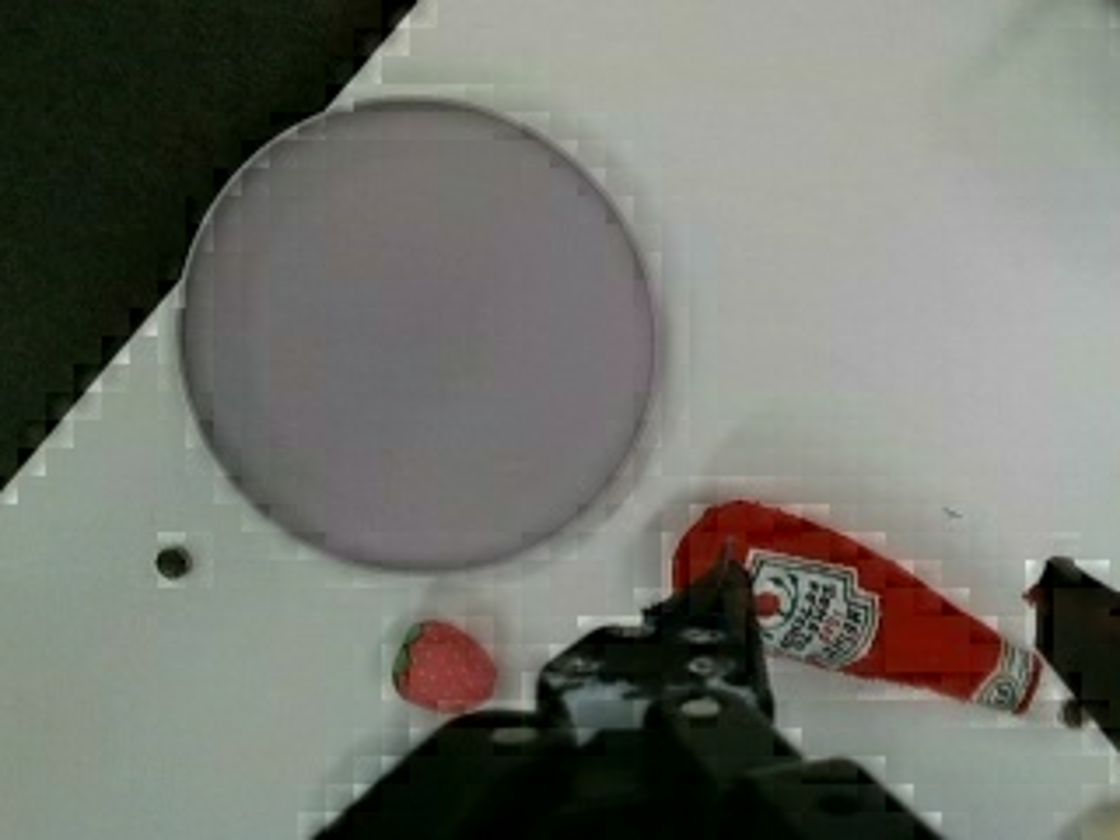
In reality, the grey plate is 23.9 centimeters wide.
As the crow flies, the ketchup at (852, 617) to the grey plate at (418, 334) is 26.2 centimeters.
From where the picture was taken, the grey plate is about 55.2 centimeters away.
